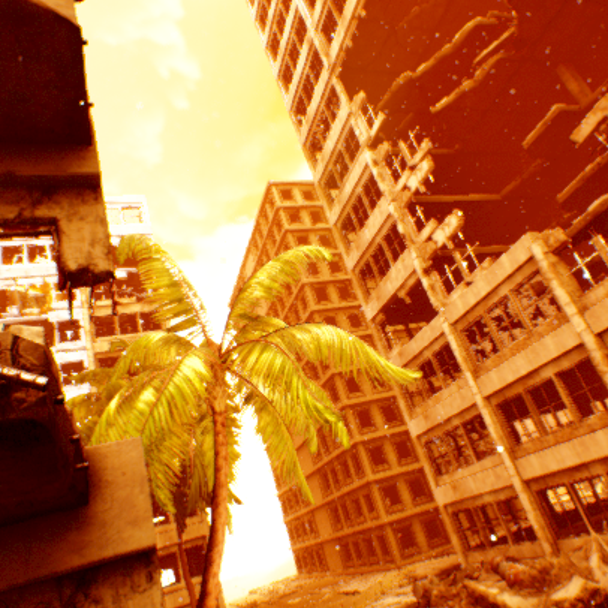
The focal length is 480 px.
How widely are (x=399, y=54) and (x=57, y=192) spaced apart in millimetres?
25993

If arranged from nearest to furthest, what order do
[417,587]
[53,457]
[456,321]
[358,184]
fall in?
[53,457]
[417,587]
[456,321]
[358,184]

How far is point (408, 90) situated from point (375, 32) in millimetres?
3640

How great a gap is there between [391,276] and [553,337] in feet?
28.7

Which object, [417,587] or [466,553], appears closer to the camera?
[417,587]

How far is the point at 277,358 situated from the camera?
725 cm

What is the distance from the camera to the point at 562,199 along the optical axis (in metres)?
19.6

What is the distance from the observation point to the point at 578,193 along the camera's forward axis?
1958 cm

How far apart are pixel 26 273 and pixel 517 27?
98.4 ft

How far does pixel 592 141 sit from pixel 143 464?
24.8 meters

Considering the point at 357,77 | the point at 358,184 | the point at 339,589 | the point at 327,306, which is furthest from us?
the point at 327,306

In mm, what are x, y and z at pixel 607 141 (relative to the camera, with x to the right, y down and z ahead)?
(9887, -5247, 16083)

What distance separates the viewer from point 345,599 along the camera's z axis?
28.2 m

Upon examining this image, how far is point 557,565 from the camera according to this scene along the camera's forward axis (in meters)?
9.96

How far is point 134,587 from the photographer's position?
110 inches

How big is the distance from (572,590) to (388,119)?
27.2 meters

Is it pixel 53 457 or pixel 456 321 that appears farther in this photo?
pixel 456 321

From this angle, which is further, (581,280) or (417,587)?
(581,280)

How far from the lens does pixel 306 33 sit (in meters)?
30.1

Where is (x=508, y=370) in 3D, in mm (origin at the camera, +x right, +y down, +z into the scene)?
(6864, 2287, 16128)

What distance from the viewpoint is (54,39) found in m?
3.39

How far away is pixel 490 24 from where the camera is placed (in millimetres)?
21604

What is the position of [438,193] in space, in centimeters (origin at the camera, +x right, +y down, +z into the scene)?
(753, -611, 2743)
